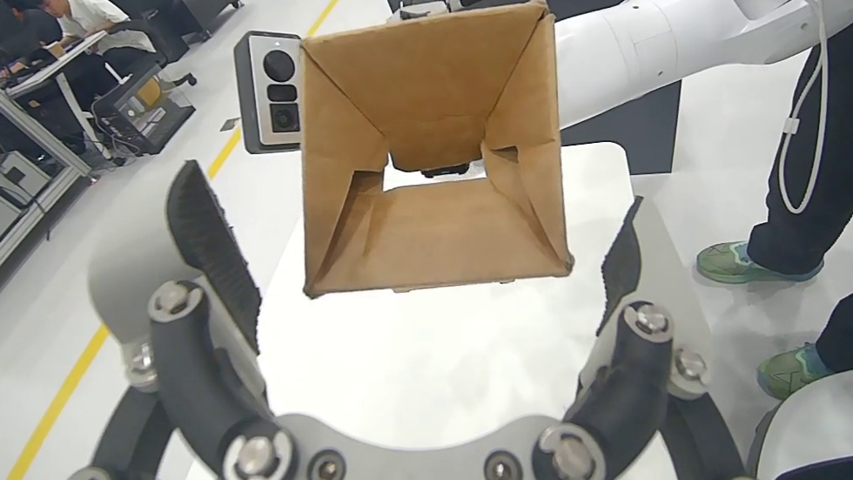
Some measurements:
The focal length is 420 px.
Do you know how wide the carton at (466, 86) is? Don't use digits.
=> Eight centimetres.
